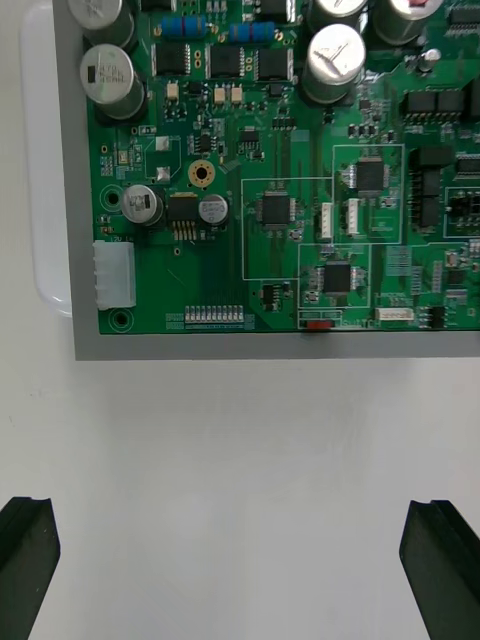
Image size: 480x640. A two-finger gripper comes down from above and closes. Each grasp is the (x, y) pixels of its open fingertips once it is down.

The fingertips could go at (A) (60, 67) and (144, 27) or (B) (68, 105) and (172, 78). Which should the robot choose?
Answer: B

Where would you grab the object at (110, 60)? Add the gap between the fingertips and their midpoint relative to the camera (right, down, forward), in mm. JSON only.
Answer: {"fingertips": [[41, 110], [199, 72]], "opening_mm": 57, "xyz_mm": [-39, -79, 134]}

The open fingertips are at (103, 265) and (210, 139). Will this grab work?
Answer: Yes

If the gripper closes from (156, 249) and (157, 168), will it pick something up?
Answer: Yes

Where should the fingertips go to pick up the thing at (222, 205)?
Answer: [[83, 149], [274, 265]]

